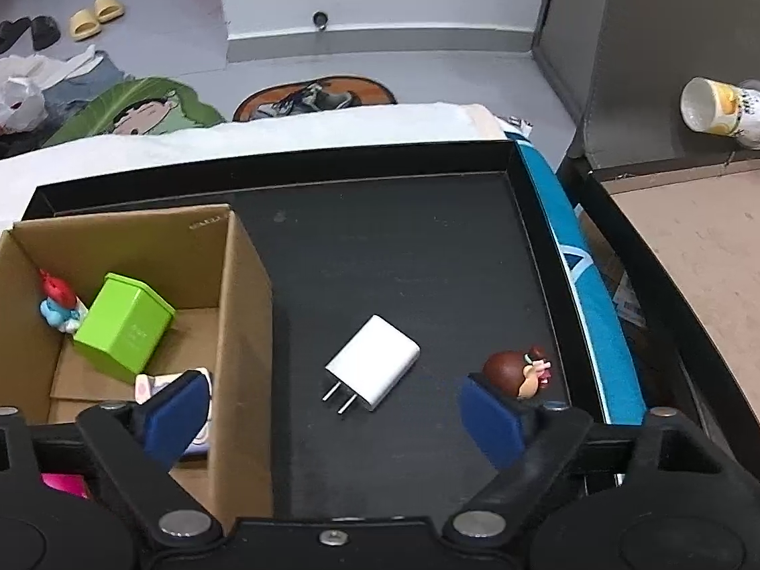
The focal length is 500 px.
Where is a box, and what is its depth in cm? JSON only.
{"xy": [246, 354], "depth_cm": 24.6}
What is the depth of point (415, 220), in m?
0.373
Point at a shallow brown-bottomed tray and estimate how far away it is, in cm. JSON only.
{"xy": [736, 300], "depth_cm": 34.4}
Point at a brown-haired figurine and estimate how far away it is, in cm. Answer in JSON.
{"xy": [518, 371], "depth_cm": 26.8}
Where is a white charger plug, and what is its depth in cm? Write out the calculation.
Location: (373, 364)
Endpoints: (341, 348), (391, 390)
Apparent size = sqrt((391 - 341)^2 + (390 - 348)^2) = 65 px
Real size ≈ 3.9 cm
Depth = focal length * real size / apparent size = 500 * 3.9 / 65 = 30.0 cm
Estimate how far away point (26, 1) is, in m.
1.856
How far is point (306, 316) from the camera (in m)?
0.334
